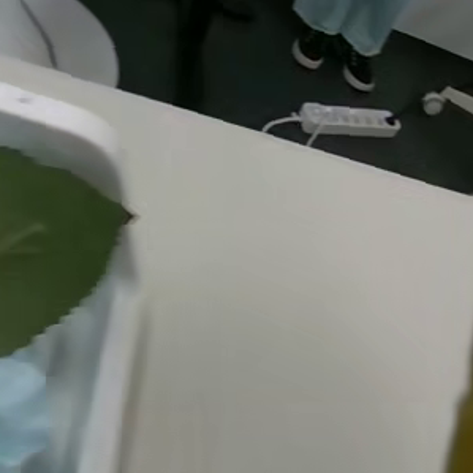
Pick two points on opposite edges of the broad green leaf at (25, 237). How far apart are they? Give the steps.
True size ~ 6.8 cm
Edges: (25, 155), (25, 347)
Size in the image = 347 - 155 = 192 px
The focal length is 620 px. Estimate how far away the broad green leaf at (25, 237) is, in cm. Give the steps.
Depth = focal length * true size / size in the image = 620 * 6.8 / 192 = 22.0 cm
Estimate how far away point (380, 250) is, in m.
0.455
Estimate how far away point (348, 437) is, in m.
0.365
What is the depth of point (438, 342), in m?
0.435
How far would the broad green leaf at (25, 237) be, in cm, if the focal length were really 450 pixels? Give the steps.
Depth = focal length * true size / size in the image = 450 * 6.8 / 192 = 15.9 cm
